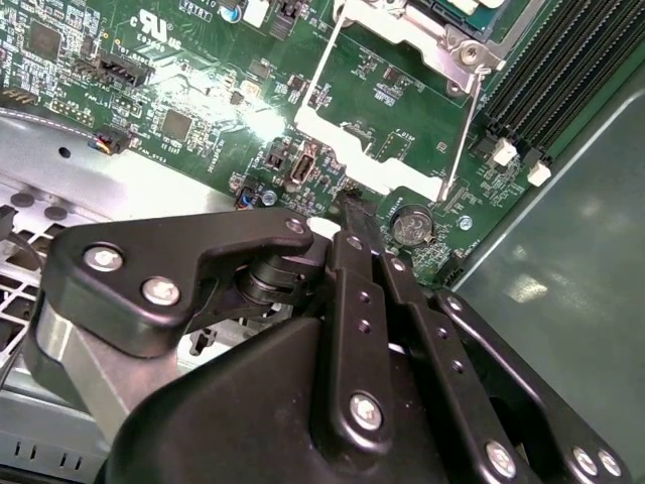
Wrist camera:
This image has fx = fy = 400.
### How far from the camera would you say the surface at (300, 394) is in centimetres?
approximately 7.0 cm

### Find the depth of the surface at (480, 390). Report lengths in centimetres.
approximately 8.3 cm

### Estimate the distance from the camera to the surface at (413, 129). Report lengths in centimetres.
approximately 18.0 cm

